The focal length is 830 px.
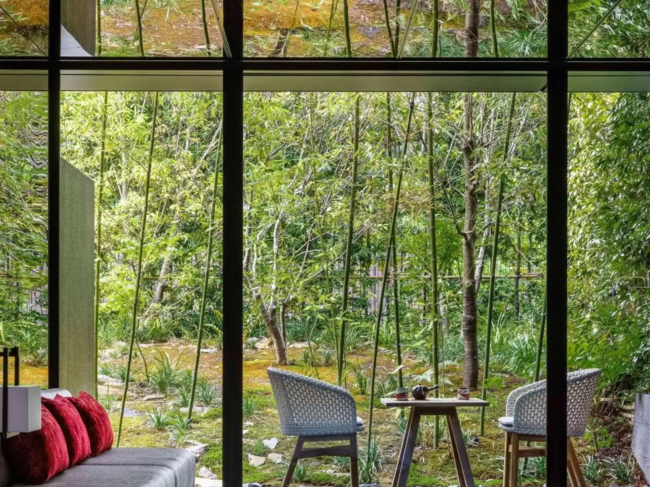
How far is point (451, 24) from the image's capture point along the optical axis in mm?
4937

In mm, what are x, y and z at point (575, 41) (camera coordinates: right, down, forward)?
(1536, -1237, 5116)

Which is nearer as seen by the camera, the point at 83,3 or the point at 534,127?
the point at 83,3

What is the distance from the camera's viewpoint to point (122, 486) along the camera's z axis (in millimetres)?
3611

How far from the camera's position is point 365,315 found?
5.72 m

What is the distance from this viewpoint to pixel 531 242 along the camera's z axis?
18.4 ft

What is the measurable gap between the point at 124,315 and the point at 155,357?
0.40 m

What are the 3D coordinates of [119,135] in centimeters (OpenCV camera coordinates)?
(-147, -77, 588)

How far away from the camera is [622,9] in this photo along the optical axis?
508 cm

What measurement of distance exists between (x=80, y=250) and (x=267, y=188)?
4.41 ft

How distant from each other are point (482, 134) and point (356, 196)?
3.13ft

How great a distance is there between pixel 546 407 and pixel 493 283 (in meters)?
0.91

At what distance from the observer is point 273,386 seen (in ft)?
17.2

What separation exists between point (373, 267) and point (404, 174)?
670mm

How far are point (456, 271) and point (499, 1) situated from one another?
5.85 ft

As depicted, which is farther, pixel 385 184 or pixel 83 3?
pixel 385 184

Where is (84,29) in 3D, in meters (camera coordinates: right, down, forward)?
(-1.43, -1.28, 4.90)

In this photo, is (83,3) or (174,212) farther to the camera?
(174,212)

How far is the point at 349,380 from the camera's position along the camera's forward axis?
18.8 ft

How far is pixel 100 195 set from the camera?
19.0 ft

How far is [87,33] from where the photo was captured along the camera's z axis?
4.91 metres
